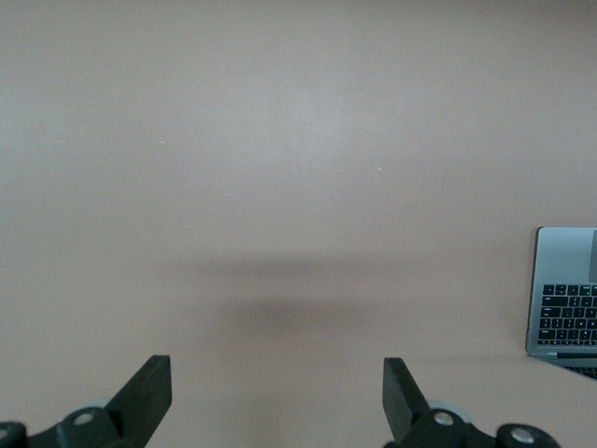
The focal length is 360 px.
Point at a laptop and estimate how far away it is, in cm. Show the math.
Pixel: (562, 310)
Edge pixels: (561, 227), (561, 366)
Apparent size = 366 − 227 = 139 px
Real size ≈ 22.7 cm
Distance from the camera = focal length × real size / apparent size = 360 × 22.7 / 139 = 58.8 cm
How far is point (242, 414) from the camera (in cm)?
59.3
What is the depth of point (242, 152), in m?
0.540
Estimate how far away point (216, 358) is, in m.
0.581
